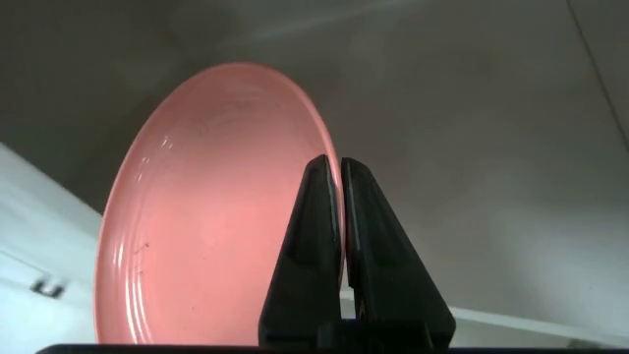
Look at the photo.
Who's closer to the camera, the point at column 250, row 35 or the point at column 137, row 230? The point at column 137, row 230.
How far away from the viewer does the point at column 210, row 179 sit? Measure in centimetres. Approximately 18.7 centimeters.
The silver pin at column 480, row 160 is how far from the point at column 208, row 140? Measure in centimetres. No silver pin visible.
